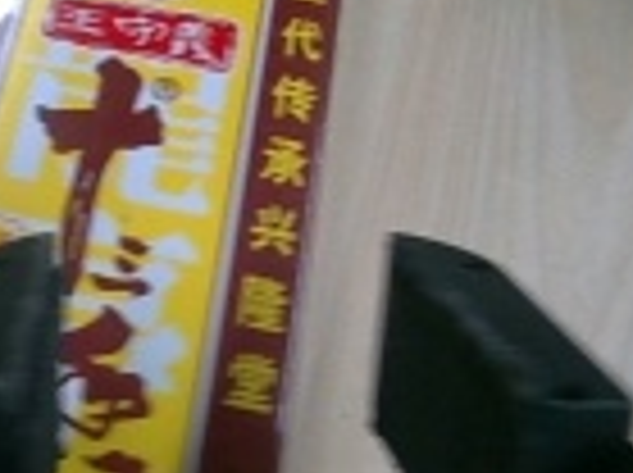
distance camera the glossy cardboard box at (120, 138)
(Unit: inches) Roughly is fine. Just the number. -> 6
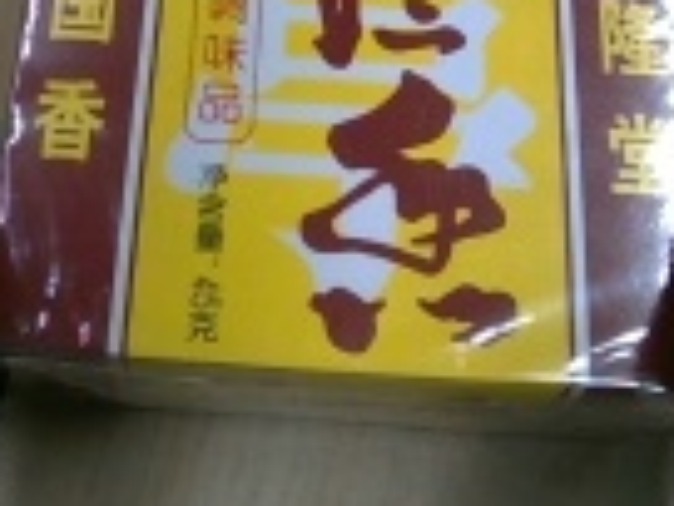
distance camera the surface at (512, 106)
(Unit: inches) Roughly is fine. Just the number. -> 3
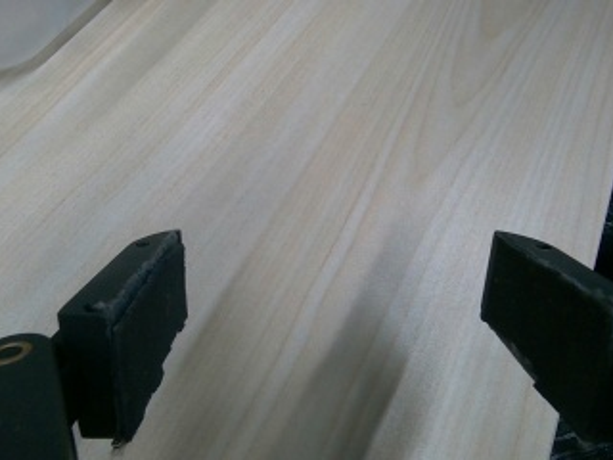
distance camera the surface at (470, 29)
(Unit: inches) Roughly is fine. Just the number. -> 7
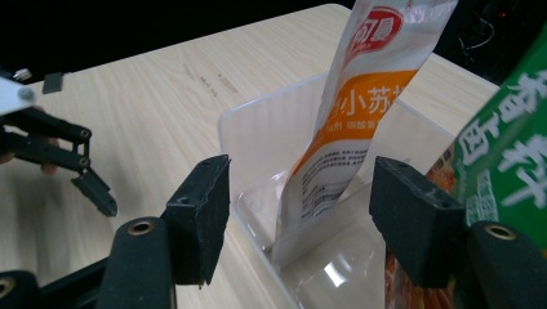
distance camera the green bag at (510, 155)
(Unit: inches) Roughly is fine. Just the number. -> 4
